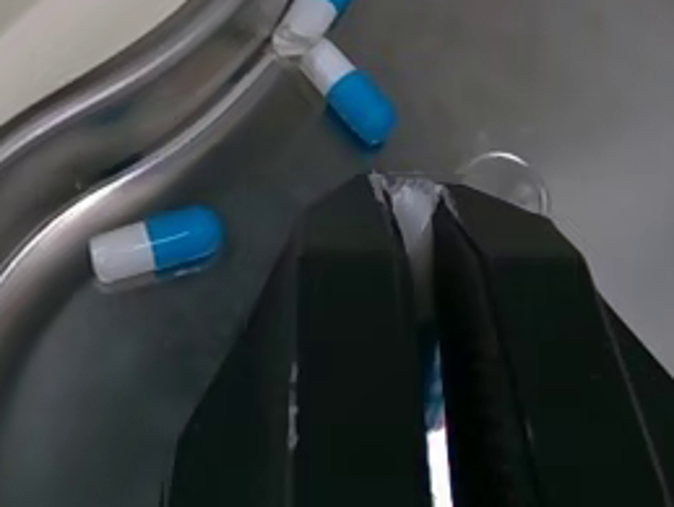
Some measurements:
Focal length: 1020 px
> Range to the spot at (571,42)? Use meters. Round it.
Roughly 0.18 m
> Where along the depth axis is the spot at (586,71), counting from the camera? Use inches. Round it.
Roughly 7 in
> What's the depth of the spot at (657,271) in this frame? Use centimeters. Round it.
Roughly 17 cm
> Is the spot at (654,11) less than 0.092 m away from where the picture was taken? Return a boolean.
False
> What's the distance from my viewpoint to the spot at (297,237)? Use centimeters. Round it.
Roughly 8 cm
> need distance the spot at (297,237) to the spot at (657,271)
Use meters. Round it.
Roughly 0.11 m
